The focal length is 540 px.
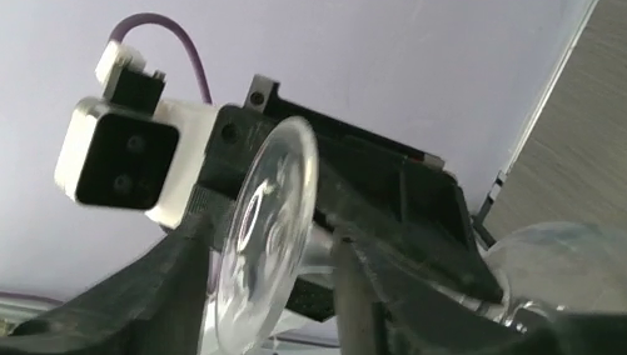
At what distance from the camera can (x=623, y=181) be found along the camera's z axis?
1.806 ft

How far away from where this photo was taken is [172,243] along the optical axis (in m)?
0.11

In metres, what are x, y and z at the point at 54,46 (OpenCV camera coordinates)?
(-0.313, -0.158, 0.628)

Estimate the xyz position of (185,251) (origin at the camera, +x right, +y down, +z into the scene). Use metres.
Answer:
(-0.026, 0.015, 0.109)

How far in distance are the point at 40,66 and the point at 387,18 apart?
17.05 inches

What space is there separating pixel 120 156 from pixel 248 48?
0.47m

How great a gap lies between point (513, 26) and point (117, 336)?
2.428ft

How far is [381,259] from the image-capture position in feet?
0.36

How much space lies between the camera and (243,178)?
210 millimetres

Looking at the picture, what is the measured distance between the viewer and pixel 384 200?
0.21 m

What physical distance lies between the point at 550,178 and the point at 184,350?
2.064 feet

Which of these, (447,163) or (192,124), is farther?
(447,163)

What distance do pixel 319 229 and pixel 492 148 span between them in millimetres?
665

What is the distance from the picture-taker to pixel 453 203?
0.21m

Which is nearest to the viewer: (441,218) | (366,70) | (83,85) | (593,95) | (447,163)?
(441,218)

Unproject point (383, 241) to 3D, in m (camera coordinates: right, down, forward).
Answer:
(0.021, 0.020, 0.171)

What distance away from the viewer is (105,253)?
0.78 metres

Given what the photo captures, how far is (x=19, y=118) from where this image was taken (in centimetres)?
66.1

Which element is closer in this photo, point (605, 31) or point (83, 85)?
point (605, 31)

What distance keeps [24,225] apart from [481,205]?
0.67 m

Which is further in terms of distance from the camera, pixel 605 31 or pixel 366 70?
pixel 366 70

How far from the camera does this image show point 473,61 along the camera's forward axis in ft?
2.39

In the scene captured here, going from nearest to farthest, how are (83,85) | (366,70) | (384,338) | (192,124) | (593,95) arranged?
(384,338)
(192,124)
(593,95)
(83,85)
(366,70)
